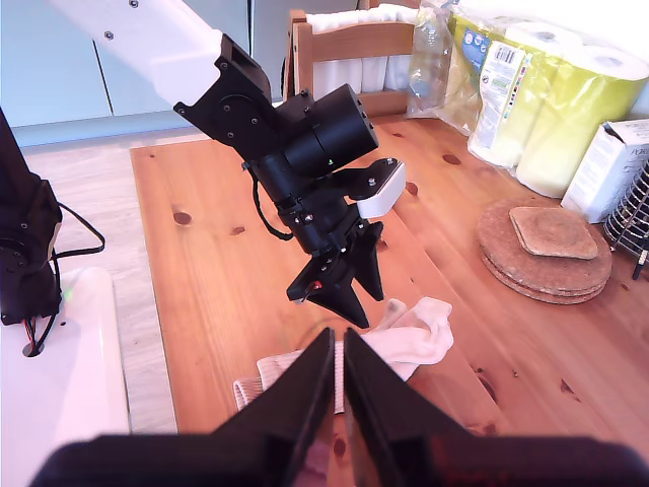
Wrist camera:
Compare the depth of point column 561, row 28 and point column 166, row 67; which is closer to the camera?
point column 166, row 67
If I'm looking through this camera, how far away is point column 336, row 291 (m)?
The depth is 0.416 m.
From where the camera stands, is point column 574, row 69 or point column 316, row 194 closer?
Point column 316, row 194.
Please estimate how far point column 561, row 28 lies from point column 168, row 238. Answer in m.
Straight line: 0.709 m.
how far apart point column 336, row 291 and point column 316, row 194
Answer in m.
Estimated: 0.090 m.
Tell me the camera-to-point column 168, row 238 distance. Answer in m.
It's roughly 0.636 m from the lens.
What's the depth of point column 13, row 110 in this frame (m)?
Its depth is about 1.816 m.
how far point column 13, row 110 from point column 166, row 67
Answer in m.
Somewhere around 1.919 m.
